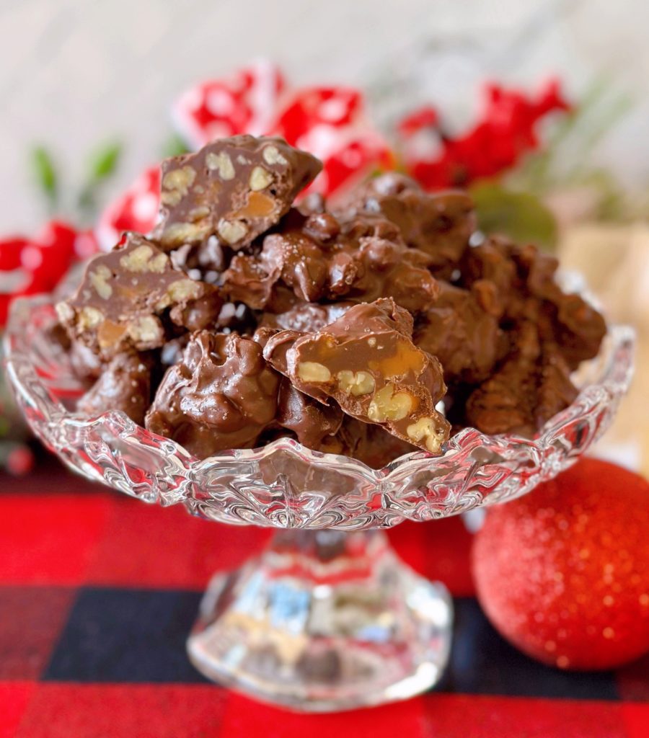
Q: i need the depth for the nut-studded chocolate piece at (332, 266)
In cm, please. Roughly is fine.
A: about 35cm
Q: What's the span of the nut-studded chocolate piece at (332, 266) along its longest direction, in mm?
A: about 58mm
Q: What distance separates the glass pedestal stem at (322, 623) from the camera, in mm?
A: about 428mm
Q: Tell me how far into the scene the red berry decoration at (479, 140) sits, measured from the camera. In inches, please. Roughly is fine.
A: about 22in
